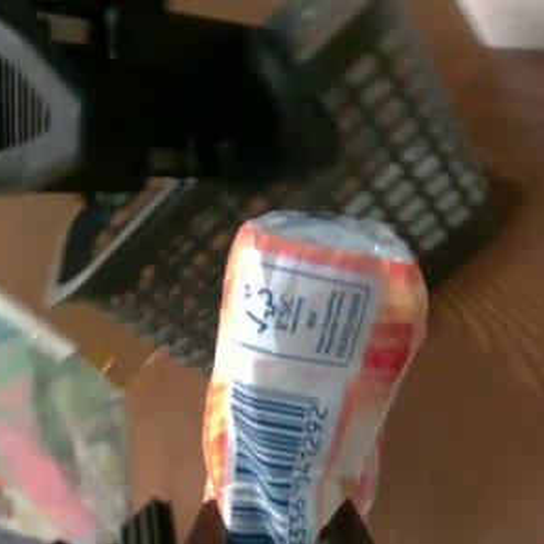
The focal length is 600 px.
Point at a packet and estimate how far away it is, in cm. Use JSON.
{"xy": [322, 318], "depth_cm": 7.2}
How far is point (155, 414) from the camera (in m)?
0.901
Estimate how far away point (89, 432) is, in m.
1.104
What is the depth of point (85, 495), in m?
1.156
